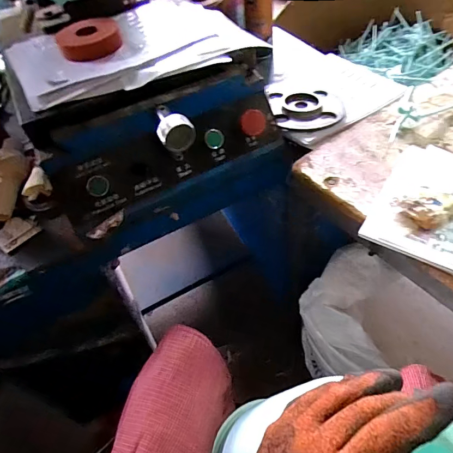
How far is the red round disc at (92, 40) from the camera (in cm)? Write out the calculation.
Edges: (59, 49), (119, 29)
True size ≈ 10.0 cm
Apparent size = √((119 - 59)² + (49 - 29)²) = 63 px
Focal length ≈ 380 px
Distance = focal length × true size / apparent size = 380 × 10.0 / 63 = 60.3 cm
